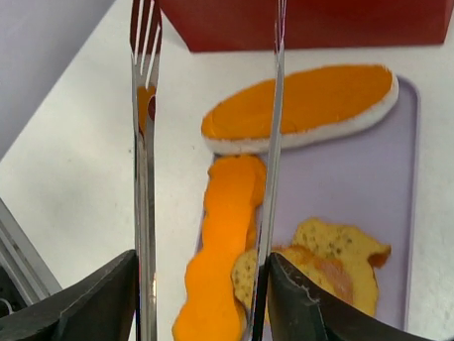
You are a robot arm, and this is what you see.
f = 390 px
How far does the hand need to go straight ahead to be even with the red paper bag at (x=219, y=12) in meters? 0.384 metres
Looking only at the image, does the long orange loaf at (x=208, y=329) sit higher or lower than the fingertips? Lower
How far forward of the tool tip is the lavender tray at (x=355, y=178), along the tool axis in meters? 0.198 metres
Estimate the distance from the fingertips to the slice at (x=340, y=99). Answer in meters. 0.291 metres
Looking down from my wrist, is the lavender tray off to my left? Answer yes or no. No
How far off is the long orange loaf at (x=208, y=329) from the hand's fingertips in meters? 0.256 metres
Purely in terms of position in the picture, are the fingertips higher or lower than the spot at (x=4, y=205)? Lower
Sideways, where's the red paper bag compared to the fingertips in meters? Right: 0.005 metres
